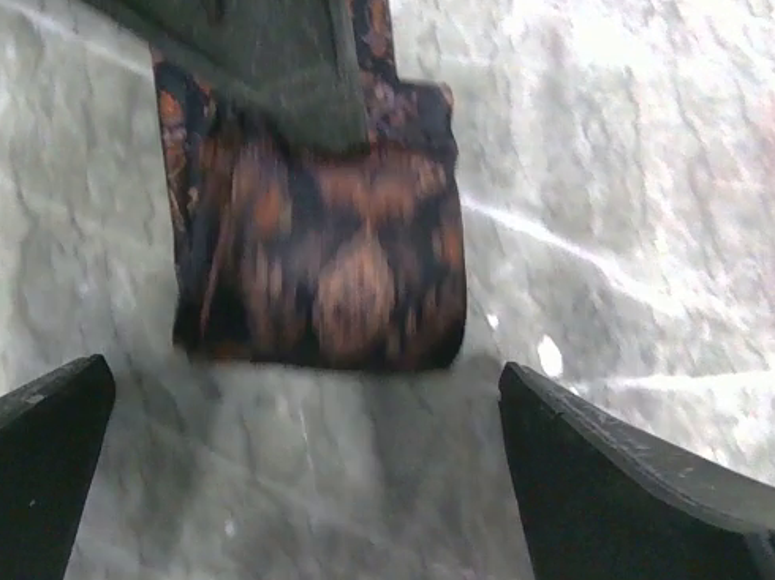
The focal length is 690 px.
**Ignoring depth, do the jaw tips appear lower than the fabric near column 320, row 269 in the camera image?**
yes

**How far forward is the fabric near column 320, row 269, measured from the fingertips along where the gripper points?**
0.017 meters

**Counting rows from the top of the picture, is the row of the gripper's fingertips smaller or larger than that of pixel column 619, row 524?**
smaller

